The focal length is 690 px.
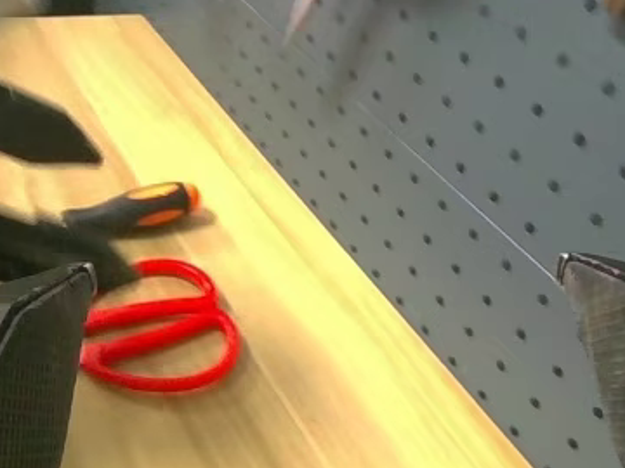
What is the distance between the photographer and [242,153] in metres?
0.495

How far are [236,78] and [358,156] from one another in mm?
155

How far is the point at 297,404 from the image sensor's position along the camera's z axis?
339 millimetres

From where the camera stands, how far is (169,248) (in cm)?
40.6

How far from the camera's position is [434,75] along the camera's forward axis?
332 mm

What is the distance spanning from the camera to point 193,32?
1.827ft

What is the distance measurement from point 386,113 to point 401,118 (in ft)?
0.039

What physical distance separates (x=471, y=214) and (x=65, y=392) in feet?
0.870

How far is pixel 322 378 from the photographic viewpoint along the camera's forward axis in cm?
35.4

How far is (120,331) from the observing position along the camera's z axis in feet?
1.147

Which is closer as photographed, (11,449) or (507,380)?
(11,449)

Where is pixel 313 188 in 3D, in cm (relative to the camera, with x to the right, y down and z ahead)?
(0.0, -3.0, 44.5)

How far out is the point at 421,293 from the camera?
37.4cm

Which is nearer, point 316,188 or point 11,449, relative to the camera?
point 11,449

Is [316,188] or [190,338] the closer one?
[190,338]

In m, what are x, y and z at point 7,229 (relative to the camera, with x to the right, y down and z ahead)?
(-0.105, -0.001, 0.229)

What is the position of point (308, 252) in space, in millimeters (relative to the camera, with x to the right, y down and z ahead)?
(-3, 12, 425)

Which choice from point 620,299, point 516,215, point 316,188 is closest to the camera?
point 620,299

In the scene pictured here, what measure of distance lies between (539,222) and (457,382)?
110mm

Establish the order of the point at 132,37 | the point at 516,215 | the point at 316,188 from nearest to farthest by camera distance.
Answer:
the point at 516,215 < the point at 316,188 < the point at 132,37

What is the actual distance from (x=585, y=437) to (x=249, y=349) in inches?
6.46

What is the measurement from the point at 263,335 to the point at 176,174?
14.9cm

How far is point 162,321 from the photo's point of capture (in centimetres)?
36.3
